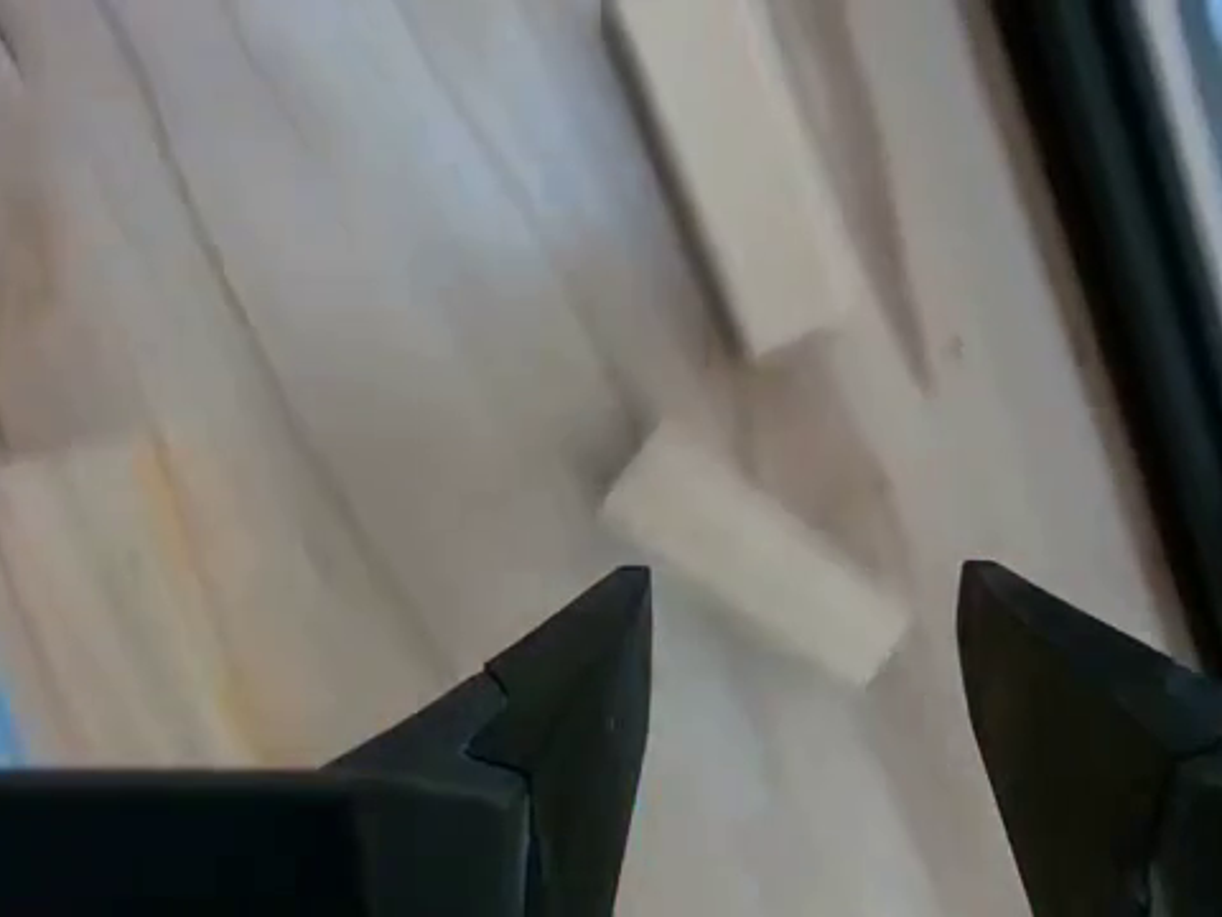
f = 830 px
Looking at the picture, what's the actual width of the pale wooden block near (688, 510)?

2.4 cm

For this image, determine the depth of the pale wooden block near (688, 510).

17.8 cm or so.

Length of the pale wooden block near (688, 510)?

Somewhere around 7.4 cm.

